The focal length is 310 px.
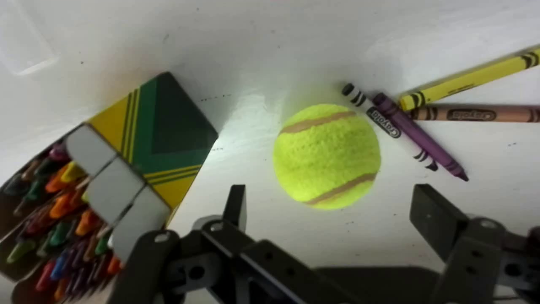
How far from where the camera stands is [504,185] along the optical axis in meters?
0.237

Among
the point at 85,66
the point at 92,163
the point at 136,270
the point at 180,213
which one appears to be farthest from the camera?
the point at 180,213

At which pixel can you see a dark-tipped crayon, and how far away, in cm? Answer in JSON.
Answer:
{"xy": [386, 124], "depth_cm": 21.4}

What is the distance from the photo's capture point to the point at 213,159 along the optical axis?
0.249 metres

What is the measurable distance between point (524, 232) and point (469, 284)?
24.4 cm

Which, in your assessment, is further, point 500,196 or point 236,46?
point 500,196

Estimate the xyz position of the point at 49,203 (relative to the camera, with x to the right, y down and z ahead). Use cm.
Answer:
(-10.2, 2.3, 14.3)

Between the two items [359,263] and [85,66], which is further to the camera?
[359,263]

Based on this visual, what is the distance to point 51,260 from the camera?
0.484 feet

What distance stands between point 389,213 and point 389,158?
5.5 centimetres

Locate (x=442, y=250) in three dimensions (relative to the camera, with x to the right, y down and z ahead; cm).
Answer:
(7.3, 4.1, 13.3)

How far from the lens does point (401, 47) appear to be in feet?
0.629

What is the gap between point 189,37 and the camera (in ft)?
0.654

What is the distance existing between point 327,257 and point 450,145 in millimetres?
147

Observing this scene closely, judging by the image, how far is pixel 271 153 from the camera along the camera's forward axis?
0.794 feet

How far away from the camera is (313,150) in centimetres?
17.2

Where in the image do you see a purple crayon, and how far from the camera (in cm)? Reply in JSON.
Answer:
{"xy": [422, 138], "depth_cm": 21.8}

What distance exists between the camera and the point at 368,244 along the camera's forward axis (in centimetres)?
28.1

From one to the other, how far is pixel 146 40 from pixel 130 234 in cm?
13.2
